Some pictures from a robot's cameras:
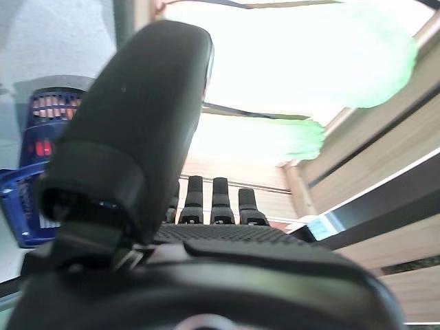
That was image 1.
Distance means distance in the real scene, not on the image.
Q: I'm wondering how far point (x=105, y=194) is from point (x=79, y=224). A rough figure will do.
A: 12 millimetres
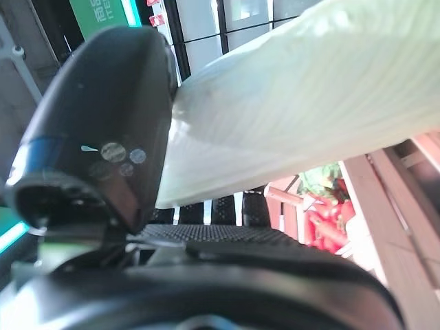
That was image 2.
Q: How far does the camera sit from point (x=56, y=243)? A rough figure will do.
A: 50 millimetres
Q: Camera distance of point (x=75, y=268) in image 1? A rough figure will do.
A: 49 millimetres
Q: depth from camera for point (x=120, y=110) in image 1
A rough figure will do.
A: 56 millimetres
